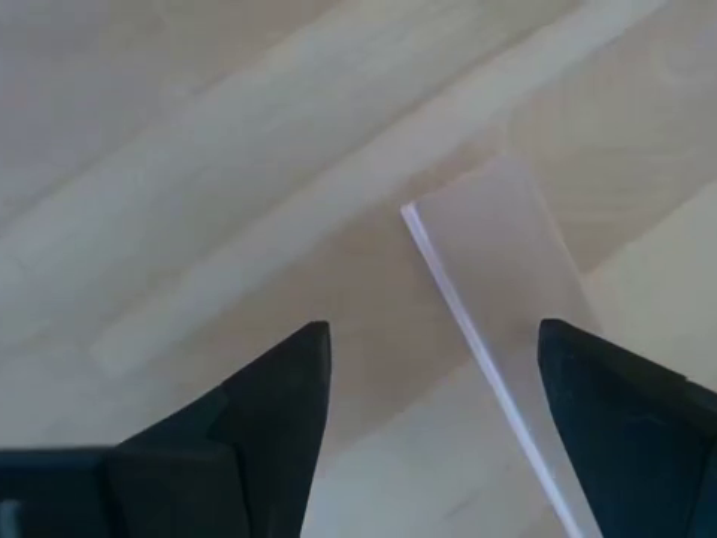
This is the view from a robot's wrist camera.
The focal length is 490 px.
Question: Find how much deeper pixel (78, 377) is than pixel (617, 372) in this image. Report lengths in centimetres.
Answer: 4.6 centimeters.

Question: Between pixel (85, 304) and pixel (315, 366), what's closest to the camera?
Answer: Pixel (315, 366).

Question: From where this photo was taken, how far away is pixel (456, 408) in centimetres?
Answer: 12.6 centimeters.

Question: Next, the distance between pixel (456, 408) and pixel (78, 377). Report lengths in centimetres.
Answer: 9.5 centimeters.

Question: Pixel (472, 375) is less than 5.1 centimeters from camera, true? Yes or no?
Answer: No.

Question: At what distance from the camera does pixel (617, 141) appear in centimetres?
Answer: 12.5 centimeters.

